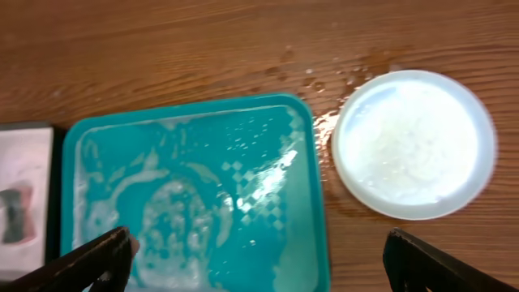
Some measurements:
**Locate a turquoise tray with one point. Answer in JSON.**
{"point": [291, 243]}

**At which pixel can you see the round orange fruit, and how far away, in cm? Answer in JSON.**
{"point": null, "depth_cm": null}

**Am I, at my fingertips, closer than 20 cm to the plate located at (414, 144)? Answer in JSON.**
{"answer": false}

